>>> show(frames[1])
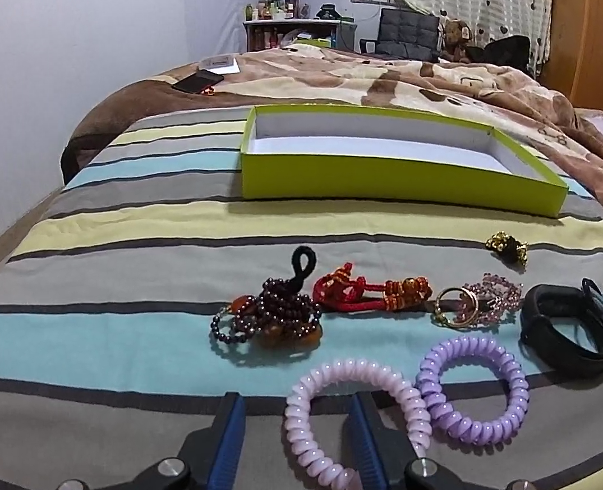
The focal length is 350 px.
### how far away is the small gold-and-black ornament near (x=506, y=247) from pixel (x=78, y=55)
Roughly 173 cm.

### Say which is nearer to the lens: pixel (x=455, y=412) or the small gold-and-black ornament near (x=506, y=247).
Pixel (x=455, y=412).

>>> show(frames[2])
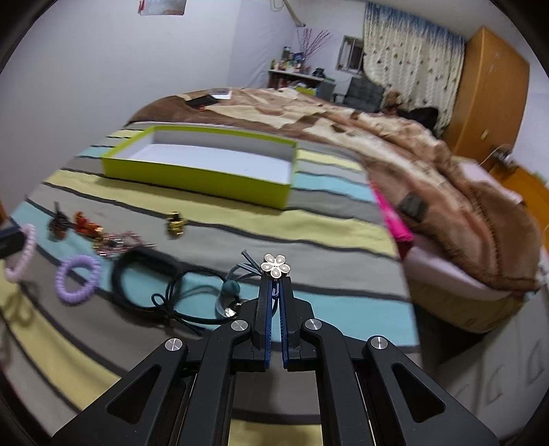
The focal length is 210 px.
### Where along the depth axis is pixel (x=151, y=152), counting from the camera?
Roughly 31 cm.

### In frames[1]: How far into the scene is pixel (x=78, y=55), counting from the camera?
Roughly 115 cm.

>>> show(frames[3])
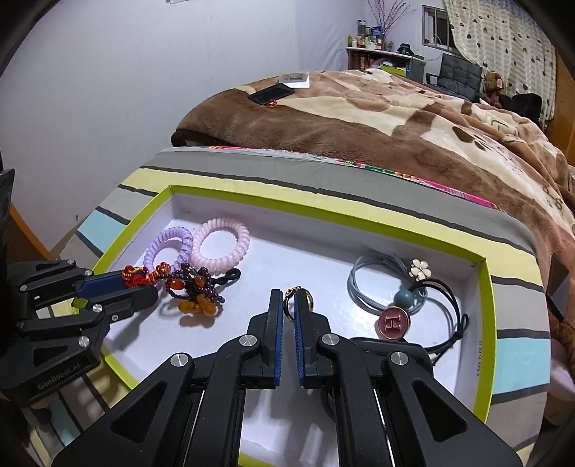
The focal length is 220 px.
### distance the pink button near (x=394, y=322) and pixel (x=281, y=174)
Roughly 18 cm.

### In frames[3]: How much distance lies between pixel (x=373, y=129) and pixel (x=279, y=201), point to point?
Roughly 44 cm.

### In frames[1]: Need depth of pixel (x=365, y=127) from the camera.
Roughly 36 cm.

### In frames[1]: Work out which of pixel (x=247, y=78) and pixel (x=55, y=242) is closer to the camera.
Pixel (x=55, y=242).

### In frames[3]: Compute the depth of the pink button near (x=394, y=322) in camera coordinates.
Roughly 11 cm.

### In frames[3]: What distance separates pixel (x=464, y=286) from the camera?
Roughly 12 cm.

